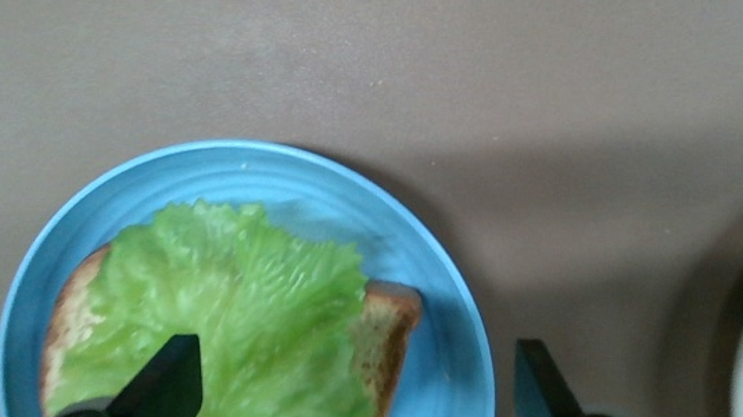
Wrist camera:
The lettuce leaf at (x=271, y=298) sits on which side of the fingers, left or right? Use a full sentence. To bring the tool in line with the lettuce leaf at (x=271, y=298), nudge it left.
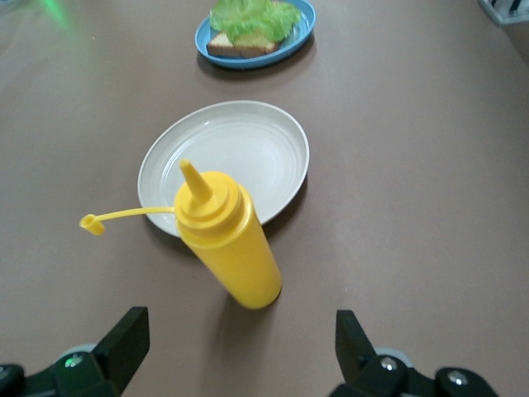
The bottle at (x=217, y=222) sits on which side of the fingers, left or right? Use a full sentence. To bring the tool in line with the bottle at (x=217, y=222), nudge it left.
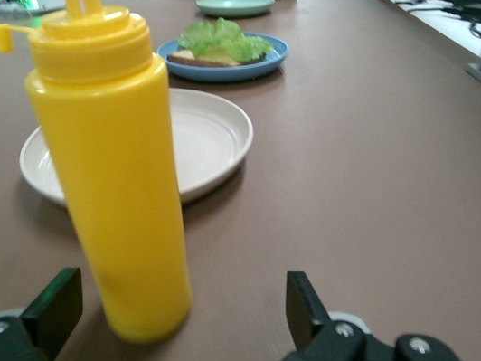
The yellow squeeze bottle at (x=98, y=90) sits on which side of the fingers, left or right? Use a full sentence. To bring the tool in line with the yellow squeeze bottle at (x=98, y=90), nudge it left.
